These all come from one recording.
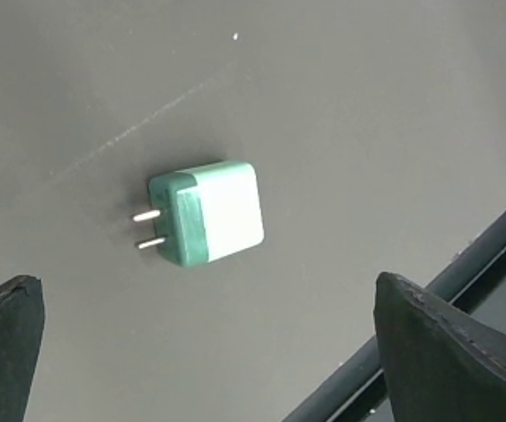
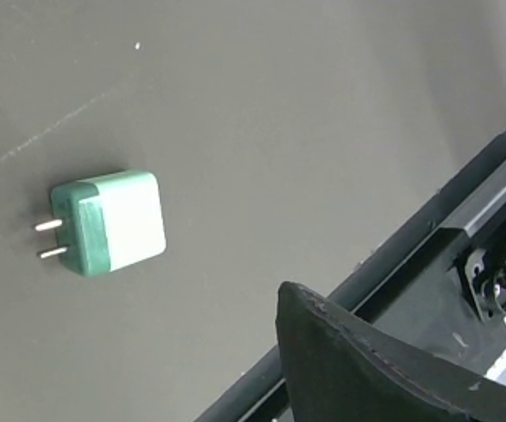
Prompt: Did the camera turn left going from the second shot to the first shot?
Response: yes

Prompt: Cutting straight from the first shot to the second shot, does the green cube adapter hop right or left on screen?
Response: left

